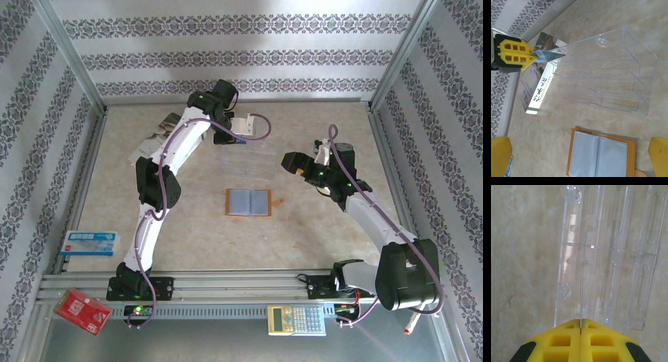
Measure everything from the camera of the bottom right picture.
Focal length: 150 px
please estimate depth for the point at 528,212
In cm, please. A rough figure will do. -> 25 centimetres
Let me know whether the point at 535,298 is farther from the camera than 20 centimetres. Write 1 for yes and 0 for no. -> 1
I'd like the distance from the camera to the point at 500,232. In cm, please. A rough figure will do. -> 27 centimetres
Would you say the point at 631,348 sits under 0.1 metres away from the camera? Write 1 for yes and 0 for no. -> 1
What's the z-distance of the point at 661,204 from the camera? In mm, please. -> 191 millimetres
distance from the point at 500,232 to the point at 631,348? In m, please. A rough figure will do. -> 0.29 metres
